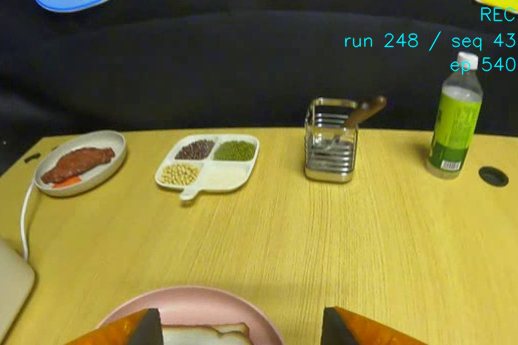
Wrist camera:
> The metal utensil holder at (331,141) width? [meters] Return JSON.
{"estimate_m": 0.073}
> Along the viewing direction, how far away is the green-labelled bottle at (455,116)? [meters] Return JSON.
{"estimate_m": 0.371}
